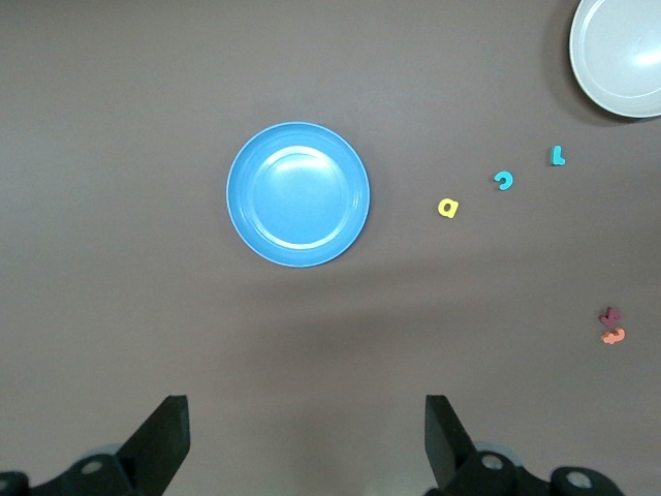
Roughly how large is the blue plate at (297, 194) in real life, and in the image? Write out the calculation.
True span ≈ 19.8 cm
Edge pixels: (297, 122), (297, 267)
Apparent span = 267 − 122 = 145 px
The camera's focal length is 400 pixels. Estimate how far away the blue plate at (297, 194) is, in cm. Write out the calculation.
Depth = focal length × true span / apparent span = 400 × 19.8 / 145 = 54.6 cm
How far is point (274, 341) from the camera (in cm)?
61.3
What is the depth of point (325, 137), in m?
0.543
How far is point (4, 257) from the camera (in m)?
0.605
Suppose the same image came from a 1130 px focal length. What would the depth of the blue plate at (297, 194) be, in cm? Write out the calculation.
Depth = focal length × true span / apparent span = 1130 × 19.8 / 145 = 154.3 cm
